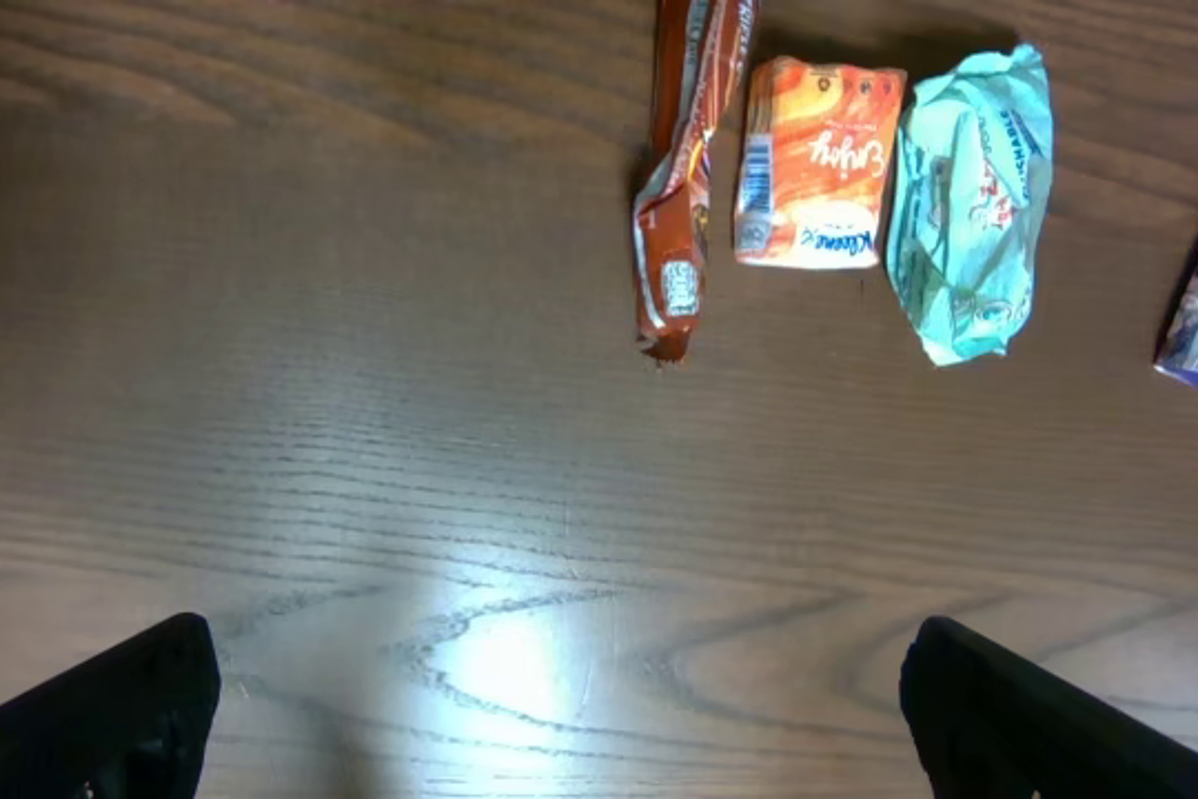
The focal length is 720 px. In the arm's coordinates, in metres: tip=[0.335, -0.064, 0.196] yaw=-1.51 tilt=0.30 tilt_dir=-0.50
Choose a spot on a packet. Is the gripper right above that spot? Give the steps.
Packet: at (821, 120)
Spot straight below the gripper: (474, 383)
Offset right in the image ~ 0.122 m
Offset up in the image ~ 0.100 m
Image right, in the arm's axes = (cos(yaw), sin(yaw)) = (cos(-1.51), sin(-1.51)) = (0.061, -0.998)
Image up, in the arm's axes = (-sin(yaw), cos(yaw)) = (0.998, 0.061)
Move = offset right * image right + offset up * image up = 0.122 * (0.061, -0.998) + 0.100 * (0.998, 0.061) = (0.107, -0.116) m
New position = tip + move = (0.335, -0.064) + (0.107, -0.116) = (0.442, -0.180) m
Length of the move = sqrt(0.107**2 + (-0.116)**2) = 0.158 m
Lined up (within 0.02 m)? 0.158 >= 0.02, so no
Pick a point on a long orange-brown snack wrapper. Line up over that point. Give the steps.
Long orange-brown snack wrapper: at (702, 45)
Spot straight below the gripper: (474, 383)
Offset right in the image ~ 0.077 m
Offset up in the image ~ 0.123 m
Image right, in the arm's axes = (cos(yaw), sin(yaw)) = (cos(-1.51), sin(-1.51)) = (0.061, -0.998)
Image up, in the arm's axes = (-sin(yaw), cos(yaw)) = (0.998, 0.061)
Move = offset right * image right + offset up * image up = 0.077 * (0.061, -0.998) + 0.123 * (0.998, 0.061) = (0.127, -0.069) m
New position = tip + move = (0.335, -0.064) + (0.127, -0.069) = (0.462, -0.133) m
Length of the move = sqrt(0.127**2 + (-0.069)**2) = 0.145 m
Lined up already (within 0.02 m)? 0.145 >= 0.02, so no
